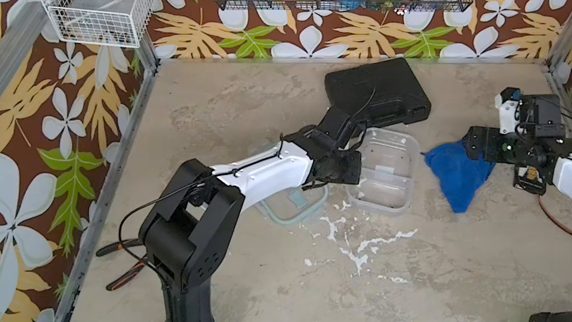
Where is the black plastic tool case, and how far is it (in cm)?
(390, 92), 109.0 cm
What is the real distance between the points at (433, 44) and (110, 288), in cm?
99.1
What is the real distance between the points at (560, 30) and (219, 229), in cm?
110.1
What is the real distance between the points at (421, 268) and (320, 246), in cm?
21.3
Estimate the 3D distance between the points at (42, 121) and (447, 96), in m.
0.934
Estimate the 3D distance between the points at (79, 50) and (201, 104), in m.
0.314
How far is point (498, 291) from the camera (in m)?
0.835
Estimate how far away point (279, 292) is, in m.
0.835
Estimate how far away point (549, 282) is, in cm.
84.7
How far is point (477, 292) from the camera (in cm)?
83.6
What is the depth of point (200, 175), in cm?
51.4
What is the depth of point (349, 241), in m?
0.898
